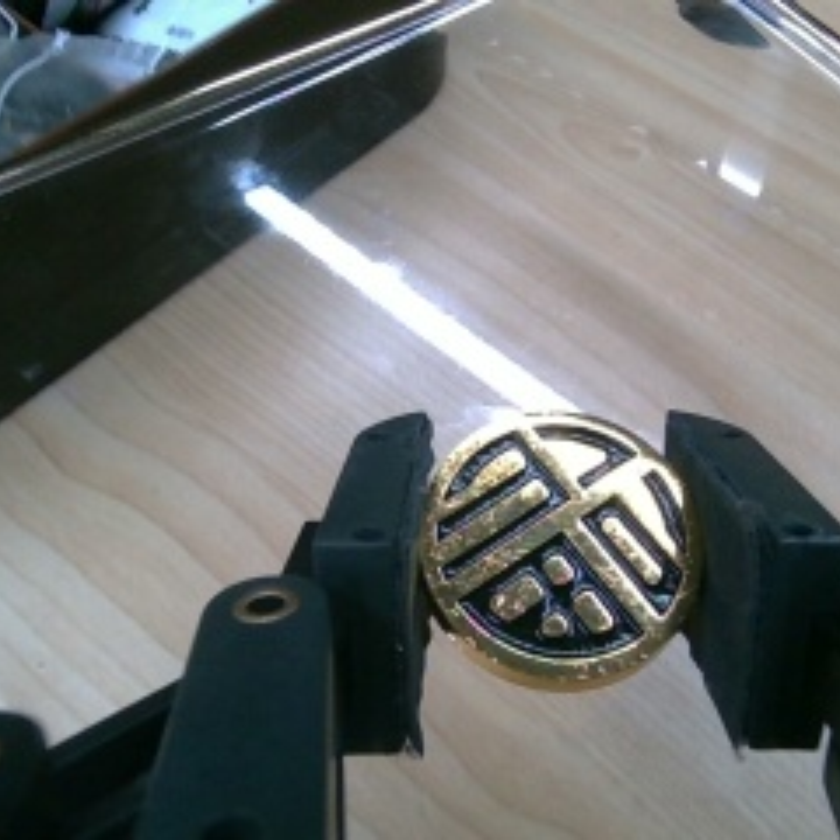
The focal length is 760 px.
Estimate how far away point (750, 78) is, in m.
0.275
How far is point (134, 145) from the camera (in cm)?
17.9
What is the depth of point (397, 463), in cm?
8.8
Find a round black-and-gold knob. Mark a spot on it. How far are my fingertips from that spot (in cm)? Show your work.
Where the fingertips would meet: pixel (542, 464), depth ≈ 11.2 cm
Round black-and-gold knob: pixel (558, 533), depth ≈ 8.7 cm
Forward = object depth − fingertip depth = 8.7 − 11.2 = -2.5 cm
Right of the fingertips ≈ 0.0 cm
Down from the fingertips ≈ 0.6 cm
Straight-line distance = √(forward² + right² + down²) = √((-2.5)² + 0.0² + 0.6²) = 2.6 cm
